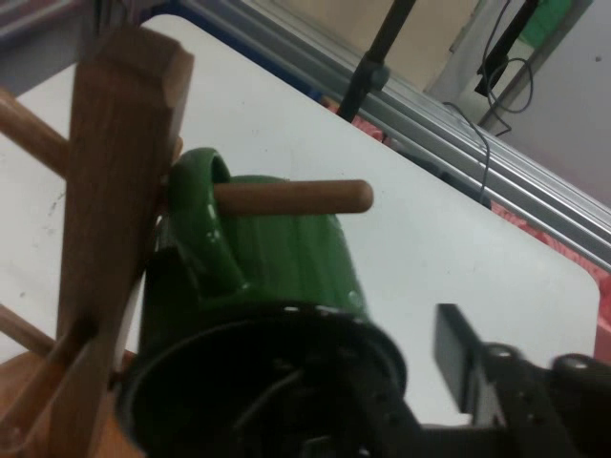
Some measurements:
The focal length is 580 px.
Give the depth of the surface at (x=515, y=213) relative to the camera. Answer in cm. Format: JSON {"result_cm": 88.1}
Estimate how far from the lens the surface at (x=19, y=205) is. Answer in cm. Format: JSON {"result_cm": 47.2}
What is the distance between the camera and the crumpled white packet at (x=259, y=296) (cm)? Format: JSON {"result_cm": null}
